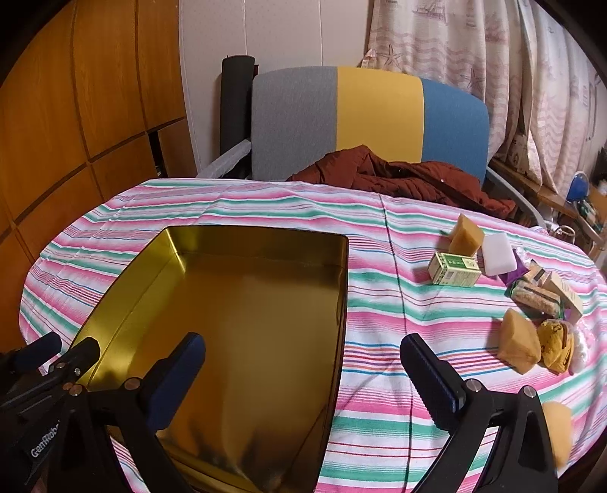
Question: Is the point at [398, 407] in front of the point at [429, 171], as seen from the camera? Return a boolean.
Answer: True

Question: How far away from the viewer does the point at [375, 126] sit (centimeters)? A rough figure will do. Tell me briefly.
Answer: Estimated at 80 cm.

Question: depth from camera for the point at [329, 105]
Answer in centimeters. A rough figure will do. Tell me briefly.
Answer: The camera is 79 cm from the point at [329, 105].

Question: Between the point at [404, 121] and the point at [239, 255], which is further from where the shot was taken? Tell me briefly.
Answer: The point at [404, 121], I'd say.

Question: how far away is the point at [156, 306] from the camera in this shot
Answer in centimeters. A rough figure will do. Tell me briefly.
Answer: The point at [156, 306] sits about 26 cm away.

